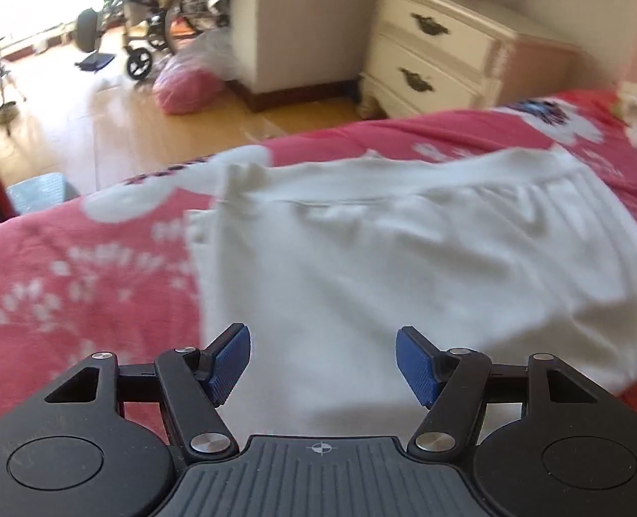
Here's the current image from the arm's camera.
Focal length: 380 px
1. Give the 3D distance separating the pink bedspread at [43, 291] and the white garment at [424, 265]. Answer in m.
0.308m
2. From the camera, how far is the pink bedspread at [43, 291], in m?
0.251m
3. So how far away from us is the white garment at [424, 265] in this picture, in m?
0.284m
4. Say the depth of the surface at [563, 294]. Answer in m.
0.271m
